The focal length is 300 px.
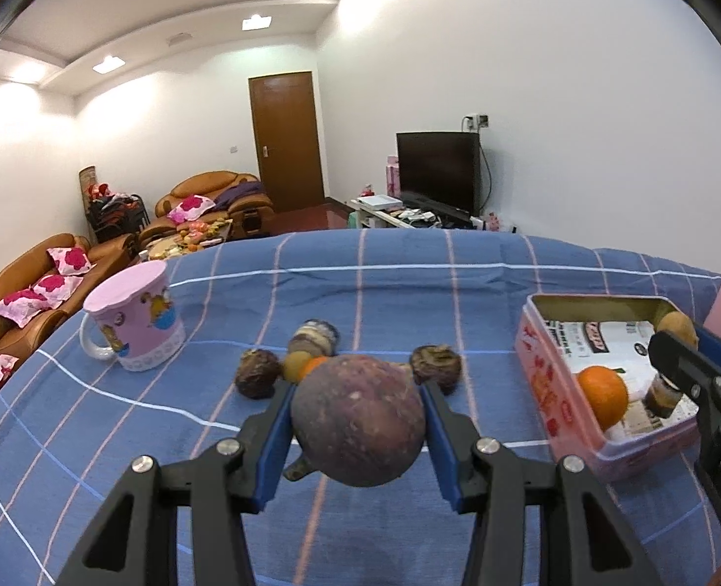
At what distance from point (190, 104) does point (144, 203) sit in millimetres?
1483

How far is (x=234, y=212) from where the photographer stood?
2888 mm

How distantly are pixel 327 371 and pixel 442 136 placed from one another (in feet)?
5.613

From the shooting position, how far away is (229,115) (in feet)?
10.782

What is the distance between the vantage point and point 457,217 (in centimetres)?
150.6

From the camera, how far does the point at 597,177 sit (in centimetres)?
85.4

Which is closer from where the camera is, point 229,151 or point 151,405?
point 151,405

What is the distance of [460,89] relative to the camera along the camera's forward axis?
1403 mm

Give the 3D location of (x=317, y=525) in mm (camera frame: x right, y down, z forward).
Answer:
(-22, 119, 120)

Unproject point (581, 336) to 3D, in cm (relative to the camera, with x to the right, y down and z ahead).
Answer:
(20.6, 3.6, 22.4)

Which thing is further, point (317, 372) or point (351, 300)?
point (351, 300)

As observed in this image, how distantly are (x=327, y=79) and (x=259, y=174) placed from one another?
161.3cm

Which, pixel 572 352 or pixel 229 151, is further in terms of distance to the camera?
pixel 229 151

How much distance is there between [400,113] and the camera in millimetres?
2049

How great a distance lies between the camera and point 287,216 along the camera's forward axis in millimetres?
3984

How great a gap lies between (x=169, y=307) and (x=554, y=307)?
359mm

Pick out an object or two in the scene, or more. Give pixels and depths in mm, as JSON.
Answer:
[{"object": "large purple-brown round fruit", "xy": [359, 419], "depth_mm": 82}, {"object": "small striped jar", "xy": [315, 336], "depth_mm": 224}, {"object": "pink mug", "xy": [133, 316], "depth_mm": 214}]

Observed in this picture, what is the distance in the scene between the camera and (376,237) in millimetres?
311
